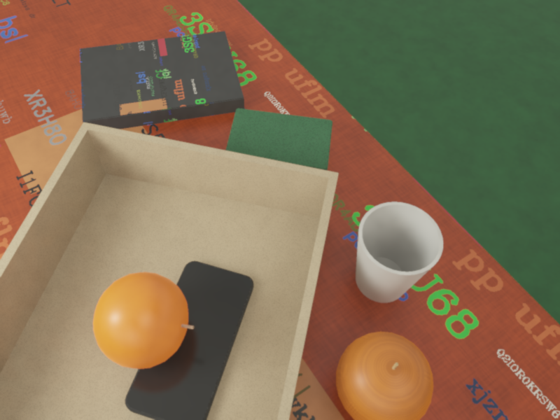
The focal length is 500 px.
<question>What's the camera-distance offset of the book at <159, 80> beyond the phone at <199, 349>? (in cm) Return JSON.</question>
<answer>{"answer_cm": 17.1}</answer>
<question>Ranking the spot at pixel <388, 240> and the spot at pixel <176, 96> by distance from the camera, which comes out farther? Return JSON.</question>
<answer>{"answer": "spot at pixel <176, 96>"}</answer>
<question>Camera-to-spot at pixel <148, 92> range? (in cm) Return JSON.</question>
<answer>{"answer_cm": 60.5}</answer>
